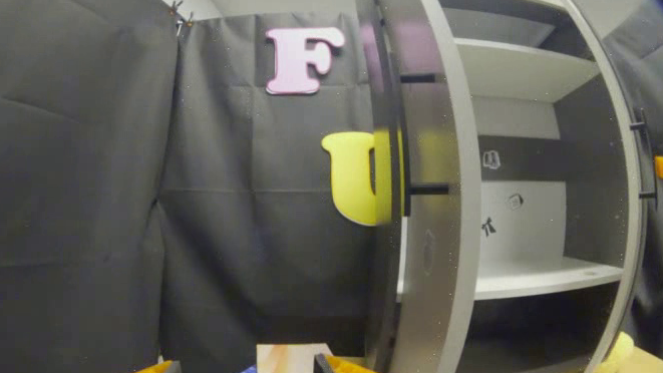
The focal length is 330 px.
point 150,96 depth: 91.0 cm
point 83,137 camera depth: 63.6 cm
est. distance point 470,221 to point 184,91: 109.5 cm
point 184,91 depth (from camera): 101.8 cm
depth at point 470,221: 21.4 cm
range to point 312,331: 90.1 cm
